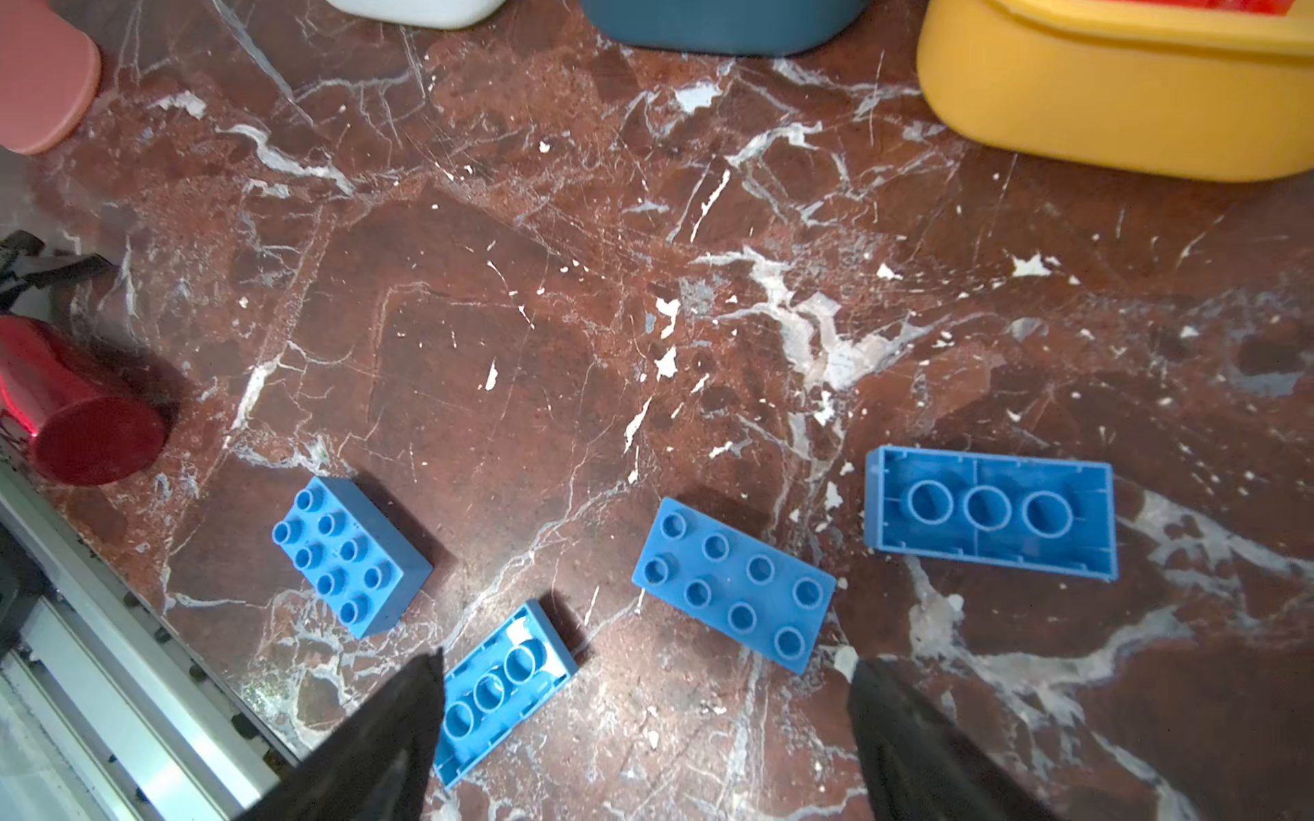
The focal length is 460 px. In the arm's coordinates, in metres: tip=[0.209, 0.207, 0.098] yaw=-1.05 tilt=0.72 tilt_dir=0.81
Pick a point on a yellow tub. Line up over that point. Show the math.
Yellow tub: pixel (1138, 87)
Spot straight below the gripper: (683, 614)
Error right in the image ≈ 0.141 m
Error up in the image ≈ 0.146 m
Image right, in the arm's axes = (cos(yaw), sin(yaw)) = (cos(-1.05), sin(-1.05)) = (0.498, -0.867)
Image up, in the arm's axes = (-sin(yaw), cos(yaw)) = (0.867, 0.498)
Move = error right × image right + error up × image up = 0.141 × (0.498, -0.867) + 0.146 × (0.867, 0.498) = (0.197, -0.050) m
Goal = tip + move = (0.209, 0.207) + (0.197, -0.050) = (0.406, 0.157) m
Length of the move = √(0.197² + (-0.050)²) = 0.203 m
Lined up to begin with (within 0.02 m)? 0.203 ≥ 0.02, so no
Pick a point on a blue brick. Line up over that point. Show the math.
Blue brick: pixel (508, 676)
Spot straight below the gripper: (683, 614)
Error right in the image ≈ -0.070 m
Error up in the image ≈ -0.025 m
Image right, in the arm's axes = (cos(yaw), sin(yaw)) = (cos(-1.05), sin(-1.05)) = (0.498, -0.867)
Image up, in the arm's axes = (-sin(yaw), cos(yaw)) = (0.867, 0.498)
Move = error right × image right + error up × image up = -0.070 × (0.498, -0.867) + (-0.025) × (0.867, 0.498) = (-0.057, 0.048) m
Goal = tip + move = (0.209, 0.207) + (-0.057, 0.048) = (0.152, 0.255) m
Length of the move = √((-0.057)² + 0.048²) = 0.075 m
Lined up to begin with (within 0.02 m)? 0.075 ≥ 0.02, so no
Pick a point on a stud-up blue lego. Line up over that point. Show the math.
Stud-up blue lego: pixel (344, 545)
Spot straight below the gripper: (683, 614)
Error right in the image ≈ -0.141 m
Error up in the image ≈ 0.021 m
Image right, in the arm's axes = (cos(yaw), sin(yaw)) = (cos(-1.05), sin(-1.05)) = (0.498, -0.867)
Image up, in the arm's axes = (-sin(yaw), cos(yaw)) = (0.867, 0.498)
Move = error right × image right + error up × image up = -0.141 × (0.498, -0.867) + 0.021 × (0.867, 0.498) = (-0.052, 0.133) m
Goal = tip + move = (0.209, 0.207) + (-0.052, 0.133) = (0.157, 0.340) m
Length of the move = √((-0.052)² + 0.133²) = 0.143 m
Lined up to begin with (within 0.02 m)? 0.143 ≥ 0.02, so no
